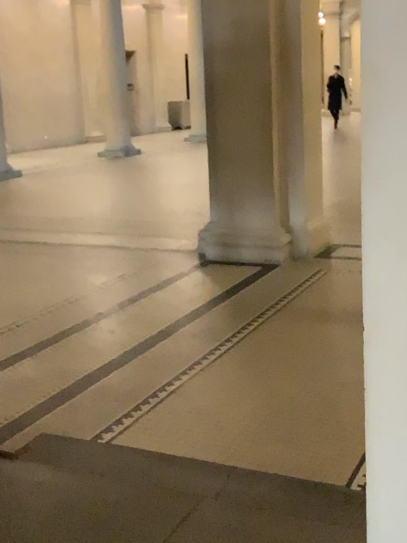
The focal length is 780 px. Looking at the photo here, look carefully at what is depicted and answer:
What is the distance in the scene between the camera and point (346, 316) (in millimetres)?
4853

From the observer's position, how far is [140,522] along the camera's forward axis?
277 cm

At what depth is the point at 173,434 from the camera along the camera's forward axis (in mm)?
3410

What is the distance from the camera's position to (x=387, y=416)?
65.4 inches

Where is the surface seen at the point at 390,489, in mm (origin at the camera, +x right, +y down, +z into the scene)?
(394, 457, 1691)

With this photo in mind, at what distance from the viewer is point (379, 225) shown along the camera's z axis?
1.56 m

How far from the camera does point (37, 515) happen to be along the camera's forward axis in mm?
2851

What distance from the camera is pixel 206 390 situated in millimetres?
3853

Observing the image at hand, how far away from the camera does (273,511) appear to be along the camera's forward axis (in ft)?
9.21

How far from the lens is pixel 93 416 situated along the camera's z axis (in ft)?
12.0
